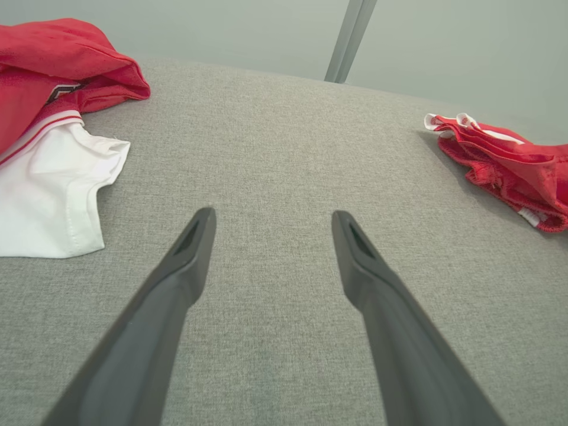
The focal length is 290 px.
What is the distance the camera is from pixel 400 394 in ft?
0.20

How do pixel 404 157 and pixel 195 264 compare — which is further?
pixel 404 157

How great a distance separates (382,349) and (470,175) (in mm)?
281

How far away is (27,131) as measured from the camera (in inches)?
7.73

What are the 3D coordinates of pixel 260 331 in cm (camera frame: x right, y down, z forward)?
(-1.4, 6.9, 16.7)

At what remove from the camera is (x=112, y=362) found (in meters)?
0.06

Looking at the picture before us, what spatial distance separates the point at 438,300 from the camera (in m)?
0.21

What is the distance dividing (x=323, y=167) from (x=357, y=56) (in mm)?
566

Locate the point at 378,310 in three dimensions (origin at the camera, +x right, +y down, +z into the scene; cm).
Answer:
(2.3, 2.3, 7.2)

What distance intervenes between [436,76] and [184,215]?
0.82 metres

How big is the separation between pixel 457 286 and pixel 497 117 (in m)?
0.43

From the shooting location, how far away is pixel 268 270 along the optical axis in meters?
0.19

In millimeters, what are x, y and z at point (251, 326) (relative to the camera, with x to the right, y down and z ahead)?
(-19, 66, 168)

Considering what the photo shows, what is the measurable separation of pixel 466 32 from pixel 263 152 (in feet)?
2.41

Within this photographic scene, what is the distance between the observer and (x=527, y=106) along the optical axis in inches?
35.08

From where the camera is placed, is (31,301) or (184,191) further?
(184,191)

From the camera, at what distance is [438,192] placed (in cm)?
27.9

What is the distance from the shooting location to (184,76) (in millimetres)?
332

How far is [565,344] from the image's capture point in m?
0.22

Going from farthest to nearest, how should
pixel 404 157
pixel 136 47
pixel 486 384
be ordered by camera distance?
pixel 136 47, pixel 404 157, pixel 486 384

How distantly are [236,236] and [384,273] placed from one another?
134 millimetres

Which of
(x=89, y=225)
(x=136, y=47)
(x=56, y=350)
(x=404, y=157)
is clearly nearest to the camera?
(x=56, y=350)

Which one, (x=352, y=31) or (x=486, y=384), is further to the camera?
(x=352, y=31)
